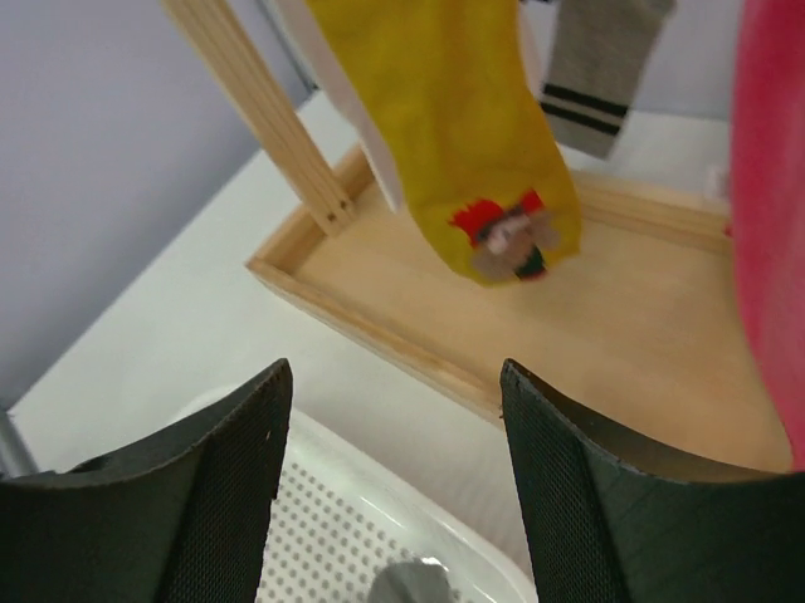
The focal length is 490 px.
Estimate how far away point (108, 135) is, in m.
0.691
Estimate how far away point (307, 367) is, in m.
0.509
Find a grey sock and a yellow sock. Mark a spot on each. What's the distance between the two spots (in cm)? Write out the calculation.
Grey sock: pixel (605, 37), depth ~ 30.2 cm
Yellow sock: pixel (432, 65), depth ~ 19.0 cm
Offset across the image ~ 13.6 cm
Depth offset = 30.2 - 19.0 = 11.2 cm
Distance = sqrt(offset across the image**2 + depth offset**2) = sqrt(13.6**2 + 11.2**2) = 17.6 cm
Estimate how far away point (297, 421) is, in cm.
36.8
